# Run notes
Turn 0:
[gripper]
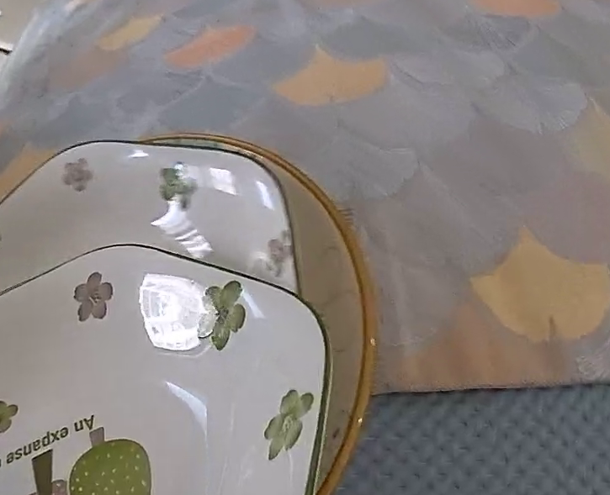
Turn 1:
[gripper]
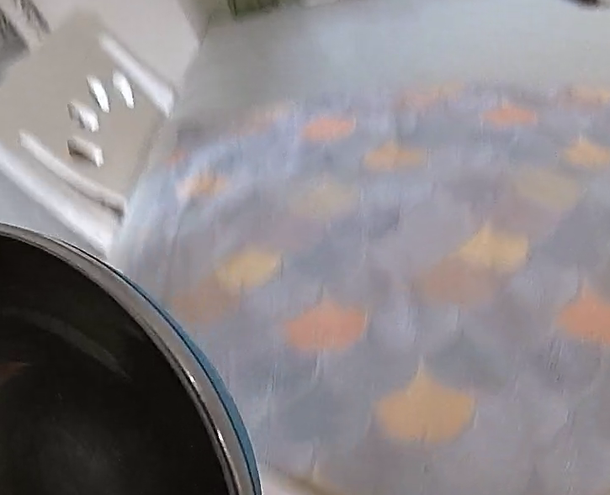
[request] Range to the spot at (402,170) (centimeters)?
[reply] 47cm
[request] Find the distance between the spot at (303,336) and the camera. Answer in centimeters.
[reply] 35cm
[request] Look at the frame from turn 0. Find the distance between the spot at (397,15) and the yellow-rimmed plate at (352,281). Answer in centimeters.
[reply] 21cm
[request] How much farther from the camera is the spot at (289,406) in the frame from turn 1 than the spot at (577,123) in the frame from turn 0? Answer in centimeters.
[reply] 10cm
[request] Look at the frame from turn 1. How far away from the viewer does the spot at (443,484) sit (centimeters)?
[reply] 26cm
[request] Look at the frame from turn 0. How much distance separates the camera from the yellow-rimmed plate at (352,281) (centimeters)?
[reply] 16cm
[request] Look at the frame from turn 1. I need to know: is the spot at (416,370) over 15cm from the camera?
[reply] yep
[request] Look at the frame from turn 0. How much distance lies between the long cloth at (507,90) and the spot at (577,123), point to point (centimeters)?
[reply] 4cm
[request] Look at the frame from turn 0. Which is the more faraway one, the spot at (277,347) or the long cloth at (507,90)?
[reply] the long cloth at (507,90)
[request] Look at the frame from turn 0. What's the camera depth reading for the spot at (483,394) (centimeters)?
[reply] 16cm
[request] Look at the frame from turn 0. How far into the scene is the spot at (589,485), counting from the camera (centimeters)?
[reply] 14cm
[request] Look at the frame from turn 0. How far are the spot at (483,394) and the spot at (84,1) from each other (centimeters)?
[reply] 48cm
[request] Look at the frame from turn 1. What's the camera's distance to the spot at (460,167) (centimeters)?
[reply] 45cm
